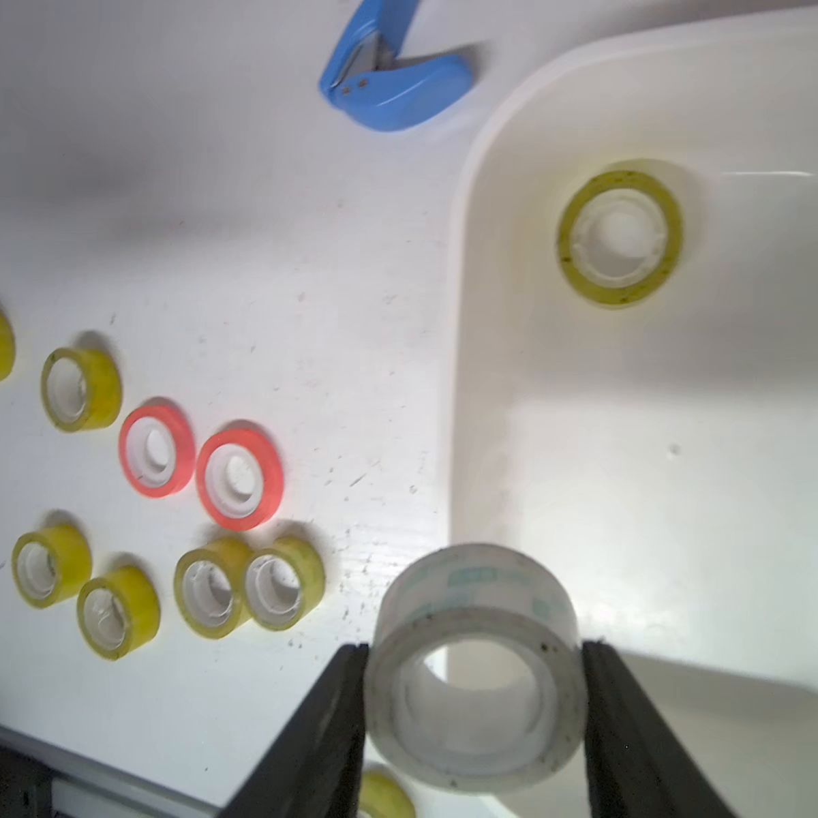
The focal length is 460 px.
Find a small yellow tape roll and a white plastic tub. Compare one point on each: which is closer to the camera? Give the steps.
Small yellow tape roll: at (116, 600), depth ≈ 28.6 cm
White plastic tub: at (780, 458), depth ≈ 18.5 cm
Compare the depths: 18.5 < 28.6
Answer: white plastic tub
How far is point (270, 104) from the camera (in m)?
0.24
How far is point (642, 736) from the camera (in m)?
0.07
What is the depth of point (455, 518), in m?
0.16
